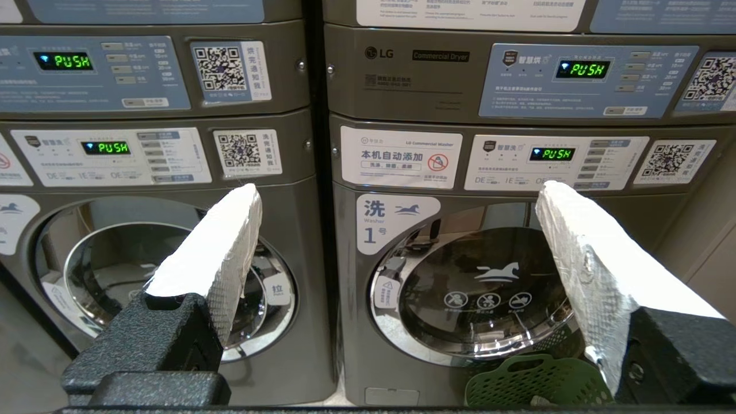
proximity winner the spot at pixel (234, 146) vs the spot at pixel (324, 366)	The spot at pixel (234, 146)
front-most of the spot at pixel (351, 43), the spot at pixel (390, 384)	The spot at pixel (351, 43)
closer one (the spot at pixel (429, 324), the spot at pixel (269, 137))	The spot at pixel (269, 137)
depth at the spot at pixel (447, 60)	51.2 cm
